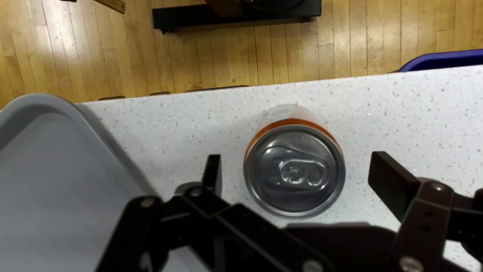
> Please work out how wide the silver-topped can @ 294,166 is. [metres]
Roughly 0.054 metres.
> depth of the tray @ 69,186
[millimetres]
Roughly 286 millimetres.
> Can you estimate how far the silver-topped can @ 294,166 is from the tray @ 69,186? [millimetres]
Roughly 254 millimetres.
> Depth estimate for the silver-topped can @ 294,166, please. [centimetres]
Roughly 14.7 centimetres.
